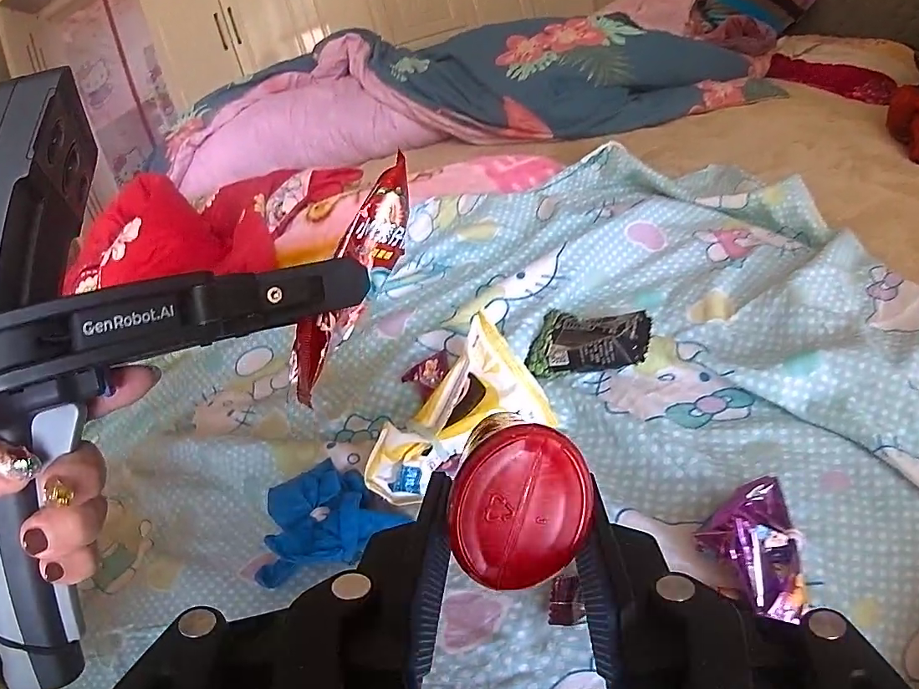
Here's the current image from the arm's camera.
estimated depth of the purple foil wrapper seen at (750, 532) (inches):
6.7
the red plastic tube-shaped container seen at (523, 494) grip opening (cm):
2.7
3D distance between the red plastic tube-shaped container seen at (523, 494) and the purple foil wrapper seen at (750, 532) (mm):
122
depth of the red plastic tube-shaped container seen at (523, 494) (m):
0.093
